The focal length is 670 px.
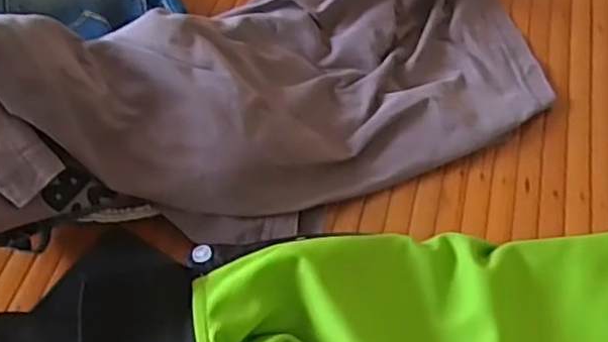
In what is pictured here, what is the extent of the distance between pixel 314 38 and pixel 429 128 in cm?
11.8

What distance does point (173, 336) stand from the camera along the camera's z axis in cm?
36.8

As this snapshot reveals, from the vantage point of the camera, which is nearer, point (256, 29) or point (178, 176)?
point (178, 176)

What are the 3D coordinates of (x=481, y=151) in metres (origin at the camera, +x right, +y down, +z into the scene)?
(0.128, -0.014, 0.499)

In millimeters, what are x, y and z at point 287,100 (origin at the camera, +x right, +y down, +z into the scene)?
(-13, -51, 477)

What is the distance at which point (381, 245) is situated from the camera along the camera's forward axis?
1.359ft

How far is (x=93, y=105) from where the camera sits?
408 mm

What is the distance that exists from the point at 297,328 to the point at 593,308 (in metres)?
0.181

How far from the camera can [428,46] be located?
1.794 feet

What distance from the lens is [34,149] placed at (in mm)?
379

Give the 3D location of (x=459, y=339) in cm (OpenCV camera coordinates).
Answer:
(8.9, 9.8, 40.2)

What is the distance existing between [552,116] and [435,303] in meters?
0.199

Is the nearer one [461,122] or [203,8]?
[461,122]

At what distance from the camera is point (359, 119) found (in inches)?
19.02

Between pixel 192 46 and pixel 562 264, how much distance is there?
279mm

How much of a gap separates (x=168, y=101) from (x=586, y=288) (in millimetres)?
288

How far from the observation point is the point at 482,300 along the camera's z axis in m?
0.408

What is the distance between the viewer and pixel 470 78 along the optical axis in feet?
1.760

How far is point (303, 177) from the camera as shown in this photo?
1.479 ft

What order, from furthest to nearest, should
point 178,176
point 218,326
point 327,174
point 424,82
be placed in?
point 424,82 → point 327,174 → point 178,176 → point 218,326

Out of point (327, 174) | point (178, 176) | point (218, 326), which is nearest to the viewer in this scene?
point (218, 326)

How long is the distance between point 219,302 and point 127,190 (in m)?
0.099

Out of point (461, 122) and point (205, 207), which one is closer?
point (205, 207)
